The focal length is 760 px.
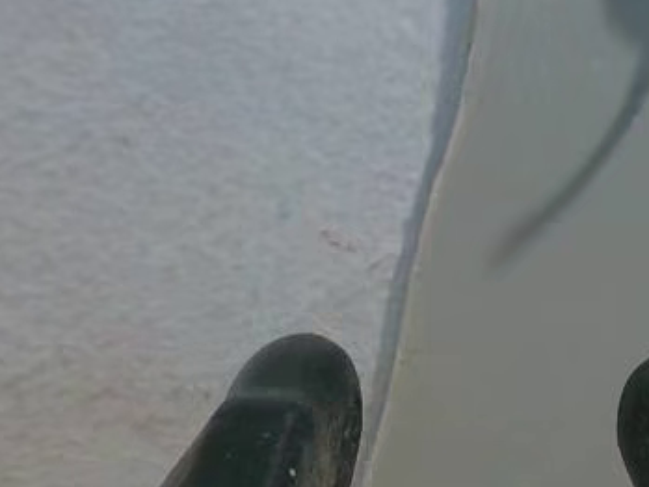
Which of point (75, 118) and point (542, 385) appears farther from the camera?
point (542, 385)

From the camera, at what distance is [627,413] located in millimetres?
94

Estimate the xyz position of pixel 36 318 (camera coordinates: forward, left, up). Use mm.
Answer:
(163, 58, -16)

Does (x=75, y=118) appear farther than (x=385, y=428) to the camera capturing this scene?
No

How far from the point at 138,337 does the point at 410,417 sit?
6.5 cm

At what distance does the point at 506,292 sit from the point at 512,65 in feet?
0.169

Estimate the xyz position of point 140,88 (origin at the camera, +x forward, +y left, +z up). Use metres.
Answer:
(0.155, 0.034, 0.029)

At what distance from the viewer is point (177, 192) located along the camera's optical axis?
0.528ft

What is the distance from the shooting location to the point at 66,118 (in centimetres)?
15.4

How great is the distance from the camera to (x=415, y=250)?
17.1 cm

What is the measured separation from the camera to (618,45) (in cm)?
16.3

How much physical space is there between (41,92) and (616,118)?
119 mm

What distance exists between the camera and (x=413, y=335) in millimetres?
176

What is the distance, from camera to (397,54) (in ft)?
0.524

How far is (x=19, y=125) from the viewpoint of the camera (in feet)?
0.503

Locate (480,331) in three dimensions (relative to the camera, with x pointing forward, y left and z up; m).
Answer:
(0.177, -0.037, -0.021)

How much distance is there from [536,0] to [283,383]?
0.111 m

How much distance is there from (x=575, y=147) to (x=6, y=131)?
0.116 meters

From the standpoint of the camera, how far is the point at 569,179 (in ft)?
0.558

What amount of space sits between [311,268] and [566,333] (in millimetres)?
65
